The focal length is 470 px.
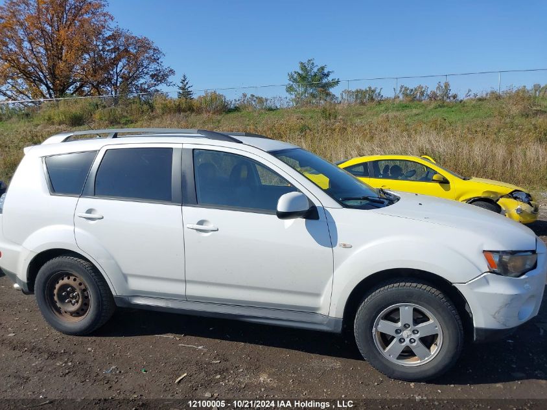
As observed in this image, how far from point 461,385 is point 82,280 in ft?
10.6

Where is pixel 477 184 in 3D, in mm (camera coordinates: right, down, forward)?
(3777, -385, 8716)

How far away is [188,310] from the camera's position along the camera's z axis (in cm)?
393

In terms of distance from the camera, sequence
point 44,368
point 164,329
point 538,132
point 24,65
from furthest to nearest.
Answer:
point 24,65 > point 538,132 > point 164,329 > point 44,368

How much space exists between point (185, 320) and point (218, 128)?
21641 millimetres

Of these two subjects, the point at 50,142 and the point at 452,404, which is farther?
the point at 50,142

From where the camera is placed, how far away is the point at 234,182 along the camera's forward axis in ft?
12.9

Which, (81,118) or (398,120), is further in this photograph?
(81,118)

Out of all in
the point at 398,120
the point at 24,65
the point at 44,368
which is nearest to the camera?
the point at 44,368

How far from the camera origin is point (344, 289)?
3468 millimetres

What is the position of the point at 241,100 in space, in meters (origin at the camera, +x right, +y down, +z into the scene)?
(-2.00, -6.56, 29.41)

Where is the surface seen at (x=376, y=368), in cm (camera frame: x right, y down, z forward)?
(77, 123, 352)

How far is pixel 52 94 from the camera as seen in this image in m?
40.4

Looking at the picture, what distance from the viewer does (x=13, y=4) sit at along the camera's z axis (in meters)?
37.7

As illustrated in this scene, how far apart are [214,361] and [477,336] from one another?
2025 mm

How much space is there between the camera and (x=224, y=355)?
394 cm

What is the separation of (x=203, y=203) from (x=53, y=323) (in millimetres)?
1895

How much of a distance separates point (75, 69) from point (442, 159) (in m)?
34.2

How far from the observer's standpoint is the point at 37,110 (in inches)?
1192

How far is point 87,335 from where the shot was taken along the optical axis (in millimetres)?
4310

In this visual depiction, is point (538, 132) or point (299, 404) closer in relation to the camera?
point (299, 404)

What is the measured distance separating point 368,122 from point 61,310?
20177 mm

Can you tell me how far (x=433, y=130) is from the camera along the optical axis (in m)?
17.0
